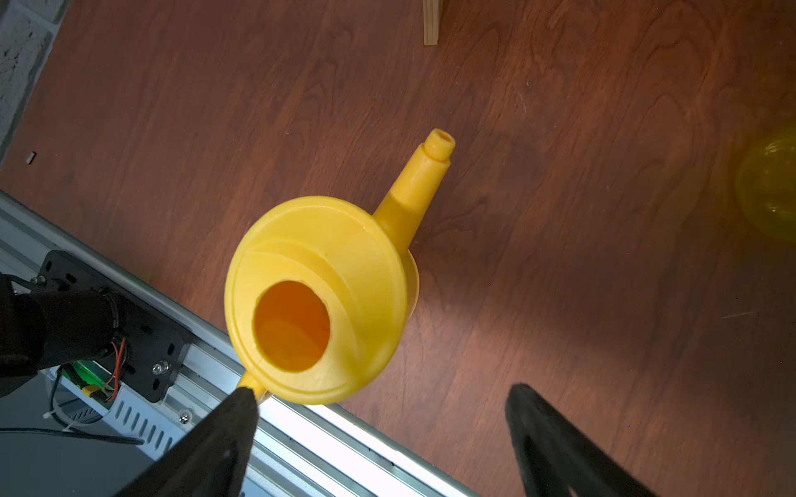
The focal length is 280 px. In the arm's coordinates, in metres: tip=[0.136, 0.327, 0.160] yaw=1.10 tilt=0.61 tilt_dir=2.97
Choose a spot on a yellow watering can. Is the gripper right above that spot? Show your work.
Yellow watering can: at (324, 283)
Spot straight below the gripper: (421, 328)
Gap right in the picture ≈ -0.036 m
Gap up in the picture ≈ 0.037 m
Picture right, in the arm's axes = (cos(yaw), sin(yaw)) = (cos(1.10), sin(1.10)) = (0.454, 0.891)
Picture up, in the arm's axes = (-sin(yaw), cos(yaw)) = (-0.891, 0.454)
Move = gap right × picture right + gap up × picture up = -0.036 × (0.454, 0.891) + 0.037 × (-0.891, 0.454) = (-0.049, -0.015) m
Target = tip + move = (0.136, 0.327) + (-0.049, -0.015) = (0.087, 0.312) m
Length of the move = √((-0.049)² + (-0.015)²) = 0.051 m
Lined up (within 0.02 m)? 0.051 ≥ 0.02, so no
